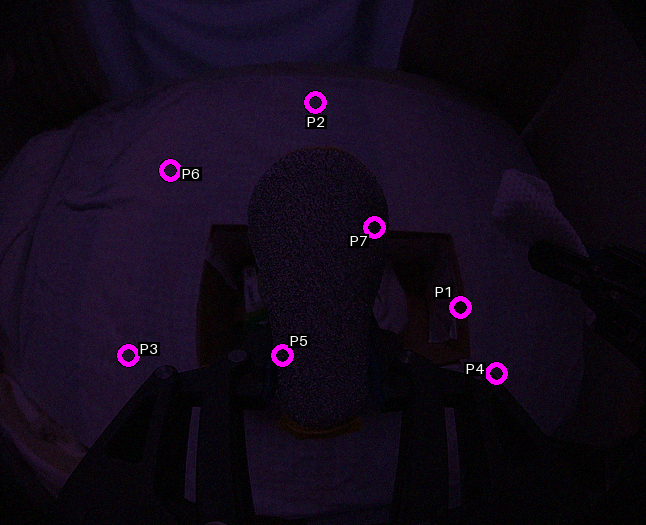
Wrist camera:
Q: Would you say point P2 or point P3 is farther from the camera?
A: Point P2 sits farther back.
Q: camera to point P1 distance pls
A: It's about 27.6 centimetres away.
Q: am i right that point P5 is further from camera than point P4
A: No.
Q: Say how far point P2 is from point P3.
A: About 64.7 centimetres, straight-line.
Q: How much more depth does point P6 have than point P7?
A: About 34.2 centimetres further away.
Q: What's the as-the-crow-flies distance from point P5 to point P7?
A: Somewhere around 5.4 centimetres.
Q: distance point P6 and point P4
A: Looks like 74.2 centimetres.
